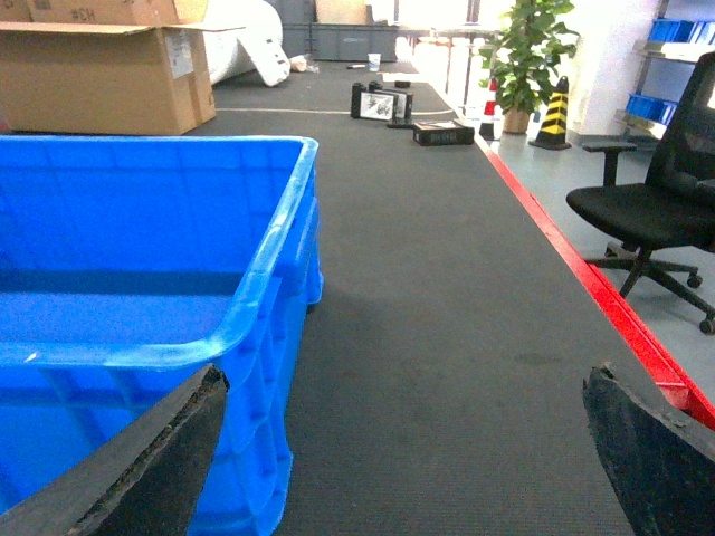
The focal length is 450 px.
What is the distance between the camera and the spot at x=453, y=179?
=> I'd estimate 90.9 cm.
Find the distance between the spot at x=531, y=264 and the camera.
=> Looks like 60.8 cm.
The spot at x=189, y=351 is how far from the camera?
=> About 18.8 cm from the camera.
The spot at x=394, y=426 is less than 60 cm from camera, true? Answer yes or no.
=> yes
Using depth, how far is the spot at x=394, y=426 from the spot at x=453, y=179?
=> Straight line: 65.1 cm.
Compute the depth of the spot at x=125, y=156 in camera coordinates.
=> About 45.7 cm from the camera.
